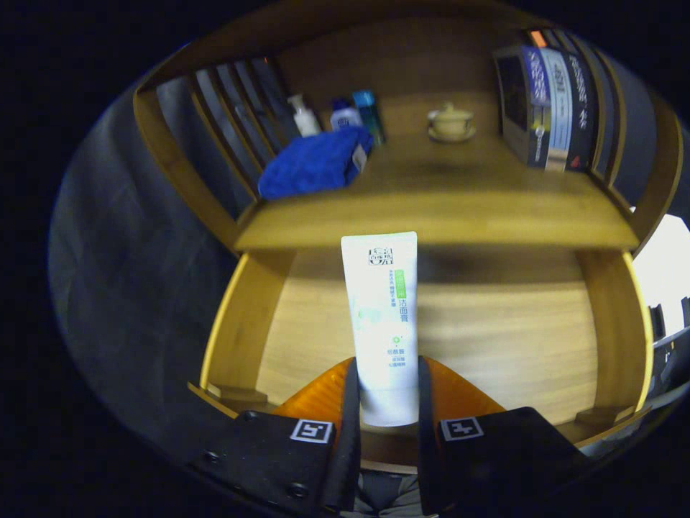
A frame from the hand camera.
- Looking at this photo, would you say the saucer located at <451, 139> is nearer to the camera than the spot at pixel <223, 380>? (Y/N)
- N
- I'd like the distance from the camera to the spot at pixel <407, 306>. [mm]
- Around 119 millimeters
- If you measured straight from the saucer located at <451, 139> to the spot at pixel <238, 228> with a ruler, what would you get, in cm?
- Around 41.4 centimeters
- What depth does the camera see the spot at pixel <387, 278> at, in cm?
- Around 12.2 centimeters
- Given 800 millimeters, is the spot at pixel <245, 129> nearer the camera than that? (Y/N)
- Y
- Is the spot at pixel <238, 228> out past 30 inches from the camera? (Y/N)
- N
